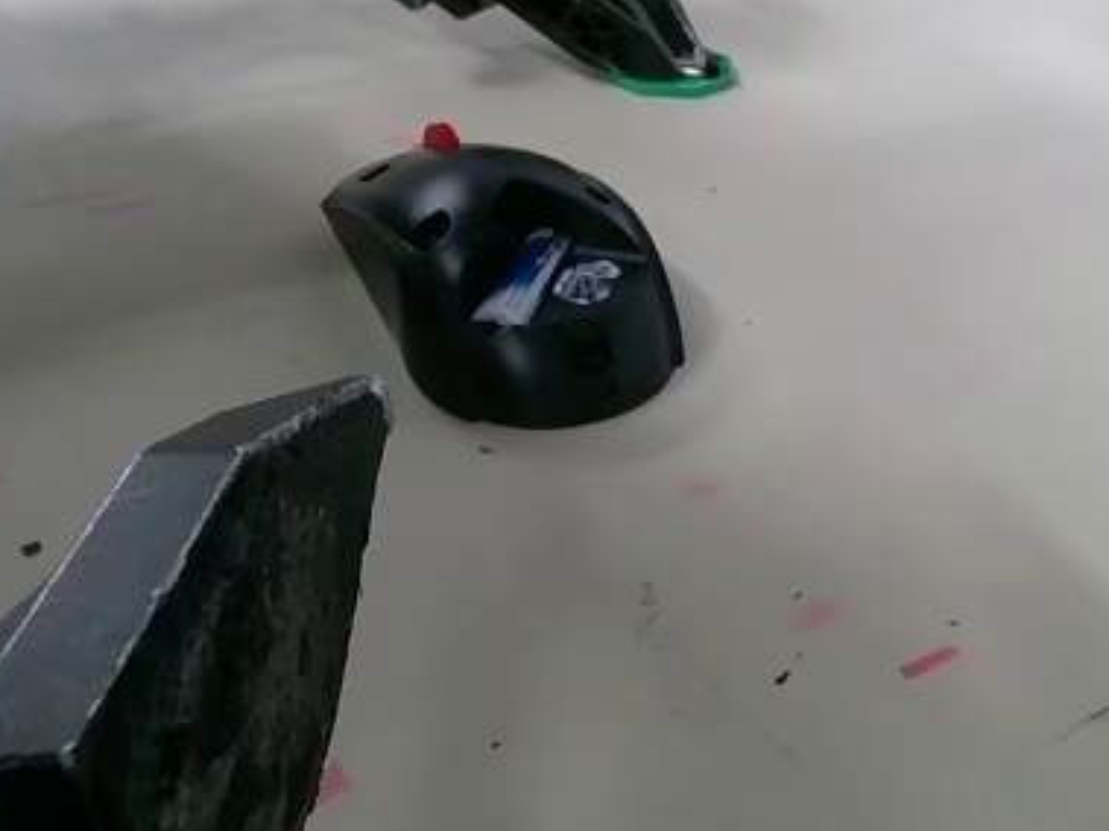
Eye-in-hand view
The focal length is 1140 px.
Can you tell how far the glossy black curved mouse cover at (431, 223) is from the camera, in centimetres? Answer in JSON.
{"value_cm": 24.7}
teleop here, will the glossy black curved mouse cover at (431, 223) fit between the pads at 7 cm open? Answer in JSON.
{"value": true}
